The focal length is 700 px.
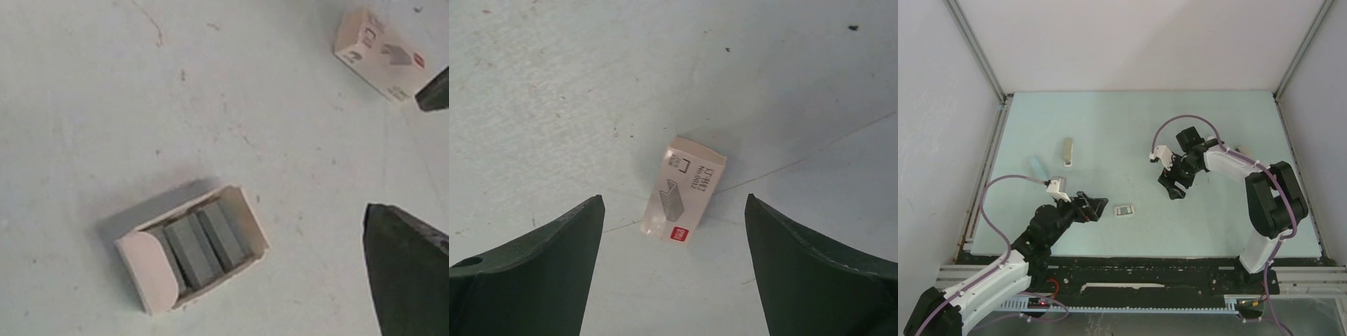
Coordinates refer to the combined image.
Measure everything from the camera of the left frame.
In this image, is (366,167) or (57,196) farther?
(366,167)

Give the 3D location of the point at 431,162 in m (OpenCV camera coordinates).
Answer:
(0.116, -0.004, 0.407)

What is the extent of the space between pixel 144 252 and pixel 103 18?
102mm

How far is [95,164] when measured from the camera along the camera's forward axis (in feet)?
0.857

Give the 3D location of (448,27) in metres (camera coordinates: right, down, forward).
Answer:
(0.148, -0.095, 0.477)

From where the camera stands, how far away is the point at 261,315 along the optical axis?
0.289 meters

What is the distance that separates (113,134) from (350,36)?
16.5 centimetres

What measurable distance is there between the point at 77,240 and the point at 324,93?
0.170m

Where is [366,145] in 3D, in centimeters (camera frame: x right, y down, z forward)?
(7.3, -1.2, 37.3)

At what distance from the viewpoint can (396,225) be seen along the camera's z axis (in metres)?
0.135

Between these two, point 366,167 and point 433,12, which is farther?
point 433,12

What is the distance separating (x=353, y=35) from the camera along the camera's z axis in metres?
0.377

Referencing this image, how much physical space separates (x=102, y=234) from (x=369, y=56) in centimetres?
19.2

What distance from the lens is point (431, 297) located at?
0.116 m

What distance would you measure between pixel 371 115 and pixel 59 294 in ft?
0.702

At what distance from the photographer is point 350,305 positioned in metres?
0.324

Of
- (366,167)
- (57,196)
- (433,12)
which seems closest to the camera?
(57,196)

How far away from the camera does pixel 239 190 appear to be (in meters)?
0.280

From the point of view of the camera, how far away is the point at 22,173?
0.240 meters

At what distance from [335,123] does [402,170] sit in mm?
51

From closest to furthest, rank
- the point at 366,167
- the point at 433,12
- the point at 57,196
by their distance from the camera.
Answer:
the point at 57,196 < the point at 366,167 < the point at 433,12

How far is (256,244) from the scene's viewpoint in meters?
0.280
